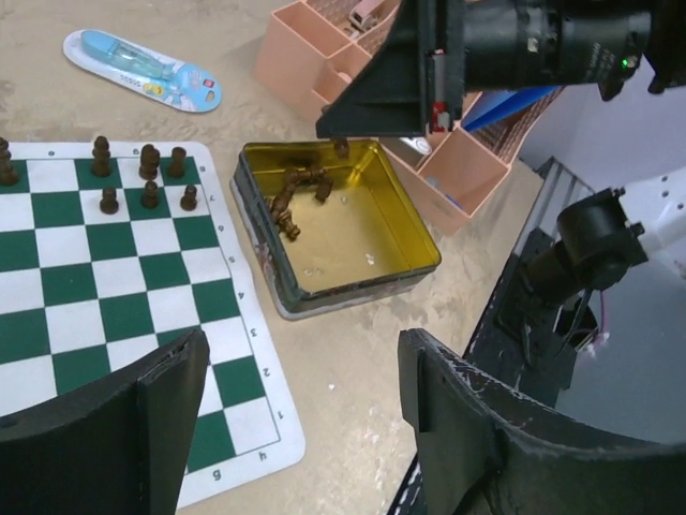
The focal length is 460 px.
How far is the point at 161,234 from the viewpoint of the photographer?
1.366ft

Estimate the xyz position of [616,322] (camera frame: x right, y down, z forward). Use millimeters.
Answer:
(370, 88, 627)

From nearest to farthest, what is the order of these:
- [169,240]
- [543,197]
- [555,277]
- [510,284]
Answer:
[169,240]
[555,277]
[510,284]
[543,197]

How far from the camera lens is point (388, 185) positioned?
530mm

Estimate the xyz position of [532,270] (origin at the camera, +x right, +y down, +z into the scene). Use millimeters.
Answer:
(230, 16, 566)

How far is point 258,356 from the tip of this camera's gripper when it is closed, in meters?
0.264

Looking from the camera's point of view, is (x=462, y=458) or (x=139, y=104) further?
(x=139, y=104)

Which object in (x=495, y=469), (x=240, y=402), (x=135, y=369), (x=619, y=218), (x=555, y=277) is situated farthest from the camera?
(x=555, y=277)

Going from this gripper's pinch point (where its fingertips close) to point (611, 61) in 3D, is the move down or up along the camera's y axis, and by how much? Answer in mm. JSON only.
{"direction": "up", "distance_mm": 145}

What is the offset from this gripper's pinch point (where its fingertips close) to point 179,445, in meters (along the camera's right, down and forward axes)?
(-0.031, 0.022, -0.031)

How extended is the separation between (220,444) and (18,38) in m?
0.455

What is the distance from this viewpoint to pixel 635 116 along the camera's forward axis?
2.268ft

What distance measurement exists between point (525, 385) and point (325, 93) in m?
0.409

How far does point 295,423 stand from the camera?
0.381m

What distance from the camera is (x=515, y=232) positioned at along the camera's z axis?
0.647 m

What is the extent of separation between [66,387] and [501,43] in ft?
1.218

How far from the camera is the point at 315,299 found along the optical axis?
40.2 centimetres

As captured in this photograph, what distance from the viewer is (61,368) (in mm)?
328

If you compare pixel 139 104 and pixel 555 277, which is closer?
pixel 139 104

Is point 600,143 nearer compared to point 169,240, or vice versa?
point 169,240

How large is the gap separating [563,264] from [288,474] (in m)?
0.376

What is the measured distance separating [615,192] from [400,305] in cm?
25.0

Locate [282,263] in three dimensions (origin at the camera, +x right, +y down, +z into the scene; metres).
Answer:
(-0.053, 0.005, 0.401)

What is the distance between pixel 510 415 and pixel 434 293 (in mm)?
452

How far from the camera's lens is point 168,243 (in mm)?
416

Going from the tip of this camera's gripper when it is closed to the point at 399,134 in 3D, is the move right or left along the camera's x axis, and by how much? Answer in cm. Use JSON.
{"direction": "right", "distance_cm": 5.0}

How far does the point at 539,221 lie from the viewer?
0.681 m
